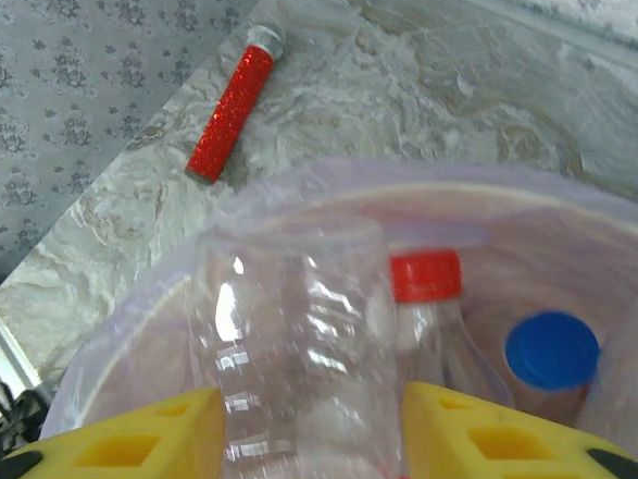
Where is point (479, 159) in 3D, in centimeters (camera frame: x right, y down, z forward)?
(17.4, -8.7, 46.4)

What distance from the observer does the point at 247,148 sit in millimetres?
545

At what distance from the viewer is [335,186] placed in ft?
0.490

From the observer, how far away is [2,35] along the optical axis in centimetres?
46.5

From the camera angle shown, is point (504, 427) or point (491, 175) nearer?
point (504, 427)

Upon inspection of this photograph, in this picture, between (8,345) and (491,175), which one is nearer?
(491,175)

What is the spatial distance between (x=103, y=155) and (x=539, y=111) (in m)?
0.598

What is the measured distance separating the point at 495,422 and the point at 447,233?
9.4 cm

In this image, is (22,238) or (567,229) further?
(22,238)

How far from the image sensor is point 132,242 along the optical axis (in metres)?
0.543

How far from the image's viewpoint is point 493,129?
0.471 meters

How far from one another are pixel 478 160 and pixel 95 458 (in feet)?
1.528

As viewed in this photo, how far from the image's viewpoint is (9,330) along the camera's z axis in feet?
1.789

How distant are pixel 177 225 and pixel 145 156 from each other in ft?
0.419

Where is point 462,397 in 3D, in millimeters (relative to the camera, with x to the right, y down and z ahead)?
(28, 30, 82)

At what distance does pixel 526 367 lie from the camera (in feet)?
0.520

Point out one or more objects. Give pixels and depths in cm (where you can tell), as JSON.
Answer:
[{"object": "red-capped bottle", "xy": [426, 275], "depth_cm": 15.2}, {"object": "blue-capped bottle", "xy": [552, 353], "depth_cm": 15.7}, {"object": "clear ribbed plastic bottle", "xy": [287, 344]}]

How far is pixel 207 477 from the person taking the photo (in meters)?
0.075
